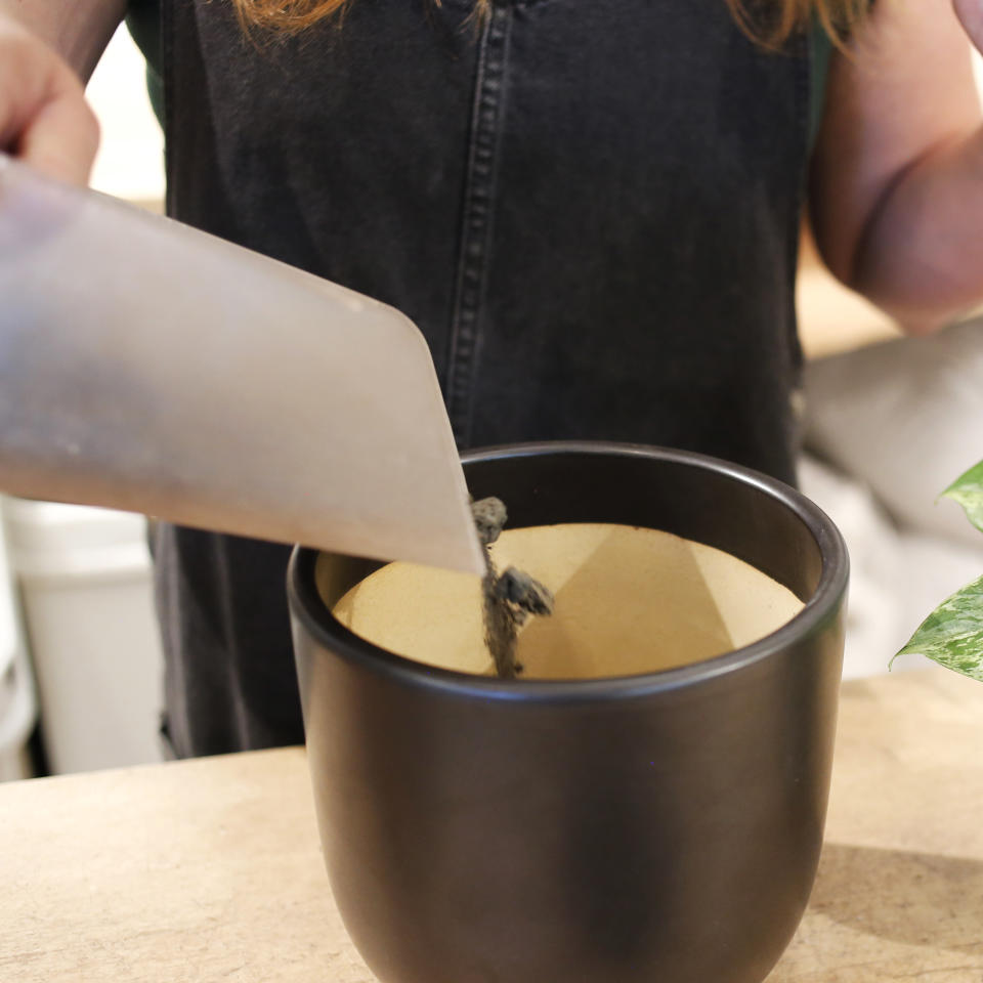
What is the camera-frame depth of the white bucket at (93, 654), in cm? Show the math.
Edge pixels: (73, 506), (109, 768)
Actual size across the view ≈ 27.8 cm
Size in pixels = √((109 − 73)² + (768 − 506)²) = 264 px
Focal length ≈ 1060 px
Distance = focal length × actual size ÷ size in pixels = 1060 × 27.8 ÷ 264 = 111.6 cm
